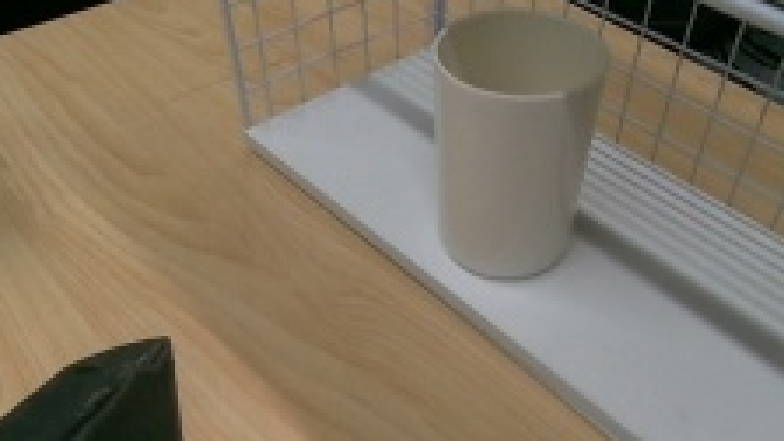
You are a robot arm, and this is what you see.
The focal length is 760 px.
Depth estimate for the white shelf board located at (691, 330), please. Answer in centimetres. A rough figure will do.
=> That's 34 centimetres.
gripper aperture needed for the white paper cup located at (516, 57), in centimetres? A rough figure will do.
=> 6 centimetres
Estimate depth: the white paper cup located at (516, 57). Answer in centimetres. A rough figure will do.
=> Around 34 centimetres.
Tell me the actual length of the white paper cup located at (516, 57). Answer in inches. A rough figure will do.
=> Roughly 5 inches at its longest.
